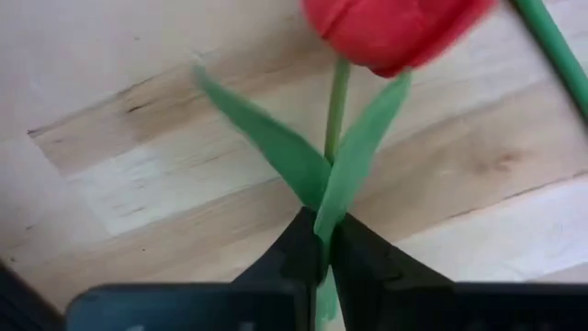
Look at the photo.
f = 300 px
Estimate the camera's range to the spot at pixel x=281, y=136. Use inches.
4.0 in
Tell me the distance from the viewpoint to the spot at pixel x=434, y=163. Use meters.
0.121 m
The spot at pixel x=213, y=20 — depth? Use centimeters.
9.2 cm
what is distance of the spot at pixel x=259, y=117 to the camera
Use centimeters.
10.2 cm
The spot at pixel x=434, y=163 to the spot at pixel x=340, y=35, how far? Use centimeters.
6.6 cm
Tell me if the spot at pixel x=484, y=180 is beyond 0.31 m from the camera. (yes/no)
no
